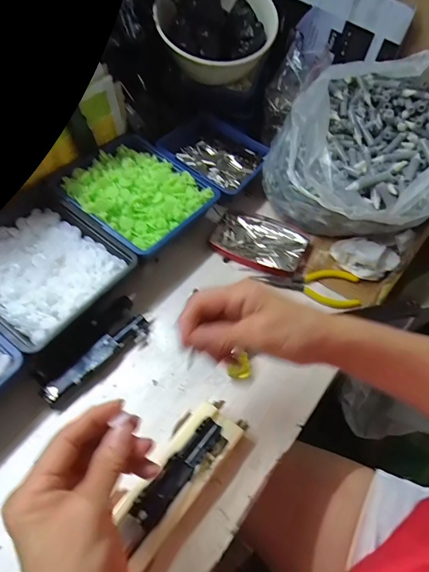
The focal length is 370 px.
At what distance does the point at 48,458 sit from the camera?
219mm

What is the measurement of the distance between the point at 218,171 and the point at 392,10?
30.4cm

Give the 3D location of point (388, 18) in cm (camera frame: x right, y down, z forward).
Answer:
(23.7, -36.5, 47.6)

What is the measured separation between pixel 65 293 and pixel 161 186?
0.17m

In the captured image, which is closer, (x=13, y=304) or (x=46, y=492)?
(x=46, y=492)

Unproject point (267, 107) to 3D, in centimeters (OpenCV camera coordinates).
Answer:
(8.1, -27.0, 54.0)

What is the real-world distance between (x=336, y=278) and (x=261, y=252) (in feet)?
0.33

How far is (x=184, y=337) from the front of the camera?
0.27m

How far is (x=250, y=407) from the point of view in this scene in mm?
363

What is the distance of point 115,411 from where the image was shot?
246mm

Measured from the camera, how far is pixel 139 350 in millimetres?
401

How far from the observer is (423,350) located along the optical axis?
0.27 m

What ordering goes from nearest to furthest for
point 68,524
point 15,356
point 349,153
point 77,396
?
point 68,524 → point 15,356 → point 77,396 → point 349,153

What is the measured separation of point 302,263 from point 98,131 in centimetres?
31.3

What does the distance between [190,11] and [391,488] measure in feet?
2.03

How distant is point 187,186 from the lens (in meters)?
0.46

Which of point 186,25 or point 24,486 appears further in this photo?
point 186,25

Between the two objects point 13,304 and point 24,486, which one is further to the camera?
point 13,304

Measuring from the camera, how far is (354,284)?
44.2cm

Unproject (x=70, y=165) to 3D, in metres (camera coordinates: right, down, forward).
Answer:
(-0.182, -0.152, 0.457)

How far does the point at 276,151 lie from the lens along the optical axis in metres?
0.48

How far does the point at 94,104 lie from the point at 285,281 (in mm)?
318

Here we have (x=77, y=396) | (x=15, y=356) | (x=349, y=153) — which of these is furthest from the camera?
(x=349, y=153)
